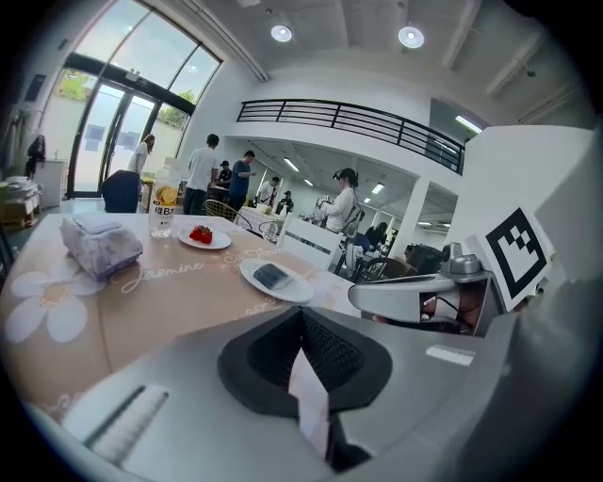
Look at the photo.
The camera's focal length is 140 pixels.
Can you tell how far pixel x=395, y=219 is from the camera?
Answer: 4.3 m
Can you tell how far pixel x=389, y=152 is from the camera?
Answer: 2.3 m
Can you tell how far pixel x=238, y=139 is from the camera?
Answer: 3.7 m
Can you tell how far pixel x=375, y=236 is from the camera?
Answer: 2.4 m
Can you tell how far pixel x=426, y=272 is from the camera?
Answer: 1.5 m
